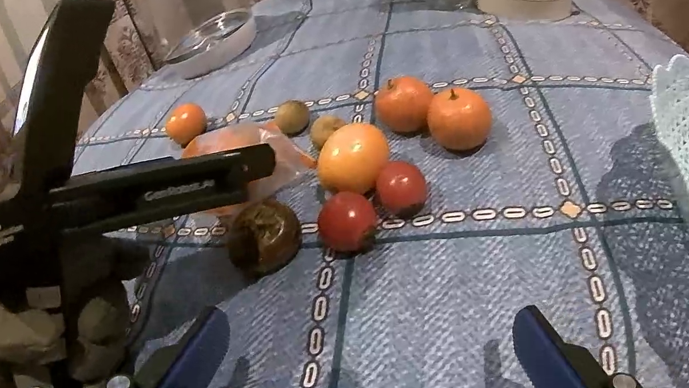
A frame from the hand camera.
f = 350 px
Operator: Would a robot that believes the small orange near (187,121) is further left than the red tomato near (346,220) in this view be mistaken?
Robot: No
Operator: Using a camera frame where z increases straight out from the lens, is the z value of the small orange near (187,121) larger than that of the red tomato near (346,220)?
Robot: Yes
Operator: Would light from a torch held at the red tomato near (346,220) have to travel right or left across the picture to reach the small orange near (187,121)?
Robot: Left
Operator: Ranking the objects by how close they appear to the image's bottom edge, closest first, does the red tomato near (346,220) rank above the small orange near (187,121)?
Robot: Yes
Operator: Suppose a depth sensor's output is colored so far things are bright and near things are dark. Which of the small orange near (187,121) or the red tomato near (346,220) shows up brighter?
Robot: The small orange
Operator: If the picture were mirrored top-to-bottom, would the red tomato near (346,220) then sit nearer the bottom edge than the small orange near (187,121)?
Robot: No
